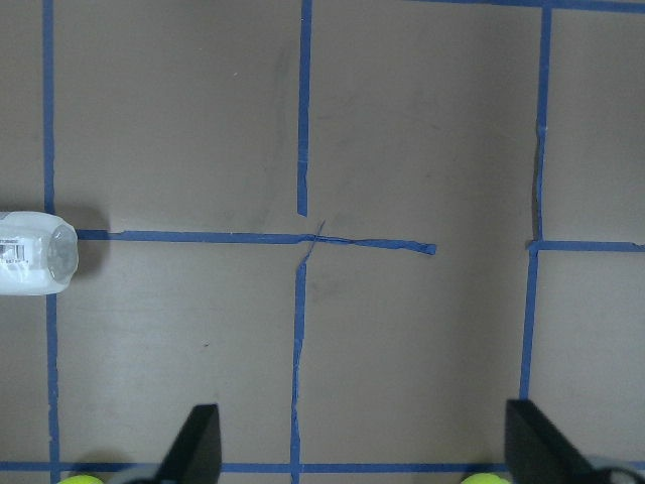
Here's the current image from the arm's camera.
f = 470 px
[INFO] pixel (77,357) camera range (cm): 46
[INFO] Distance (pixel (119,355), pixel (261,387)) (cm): 14
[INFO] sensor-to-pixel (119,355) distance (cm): 46
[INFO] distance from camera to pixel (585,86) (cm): 47
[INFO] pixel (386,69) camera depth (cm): 45
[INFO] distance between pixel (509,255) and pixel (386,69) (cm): 22
